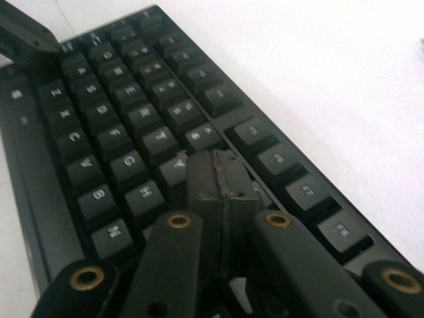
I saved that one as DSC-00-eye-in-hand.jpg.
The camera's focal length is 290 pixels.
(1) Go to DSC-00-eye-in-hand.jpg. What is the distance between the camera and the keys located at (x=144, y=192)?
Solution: Roughly 12.3cm.
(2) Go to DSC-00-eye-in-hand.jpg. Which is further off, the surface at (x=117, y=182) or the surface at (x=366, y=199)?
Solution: The surface at (x=366, y=199).
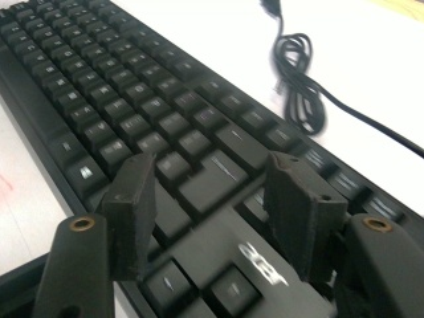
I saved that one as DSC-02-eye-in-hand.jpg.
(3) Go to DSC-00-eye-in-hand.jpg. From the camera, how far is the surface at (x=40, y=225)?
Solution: Roughly 11.7cm.
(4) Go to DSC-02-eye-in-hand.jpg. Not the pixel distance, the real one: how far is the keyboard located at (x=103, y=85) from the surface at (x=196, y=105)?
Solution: Roughly 6.6cm.
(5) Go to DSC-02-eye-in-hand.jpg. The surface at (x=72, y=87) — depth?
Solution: Roughly 18.8cm.
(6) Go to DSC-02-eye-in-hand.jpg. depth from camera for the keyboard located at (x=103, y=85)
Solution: Roughly 18.9cm.
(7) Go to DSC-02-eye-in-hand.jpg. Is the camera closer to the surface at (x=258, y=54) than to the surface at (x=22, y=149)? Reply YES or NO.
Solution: NO.
